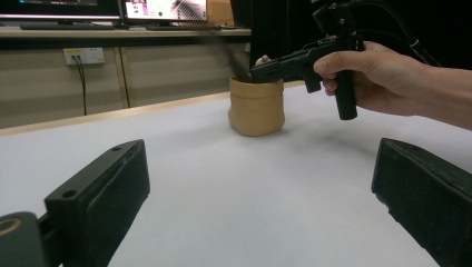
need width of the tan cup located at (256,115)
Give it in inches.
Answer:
about 3 in
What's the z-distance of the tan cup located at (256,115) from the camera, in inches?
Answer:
about 13 in
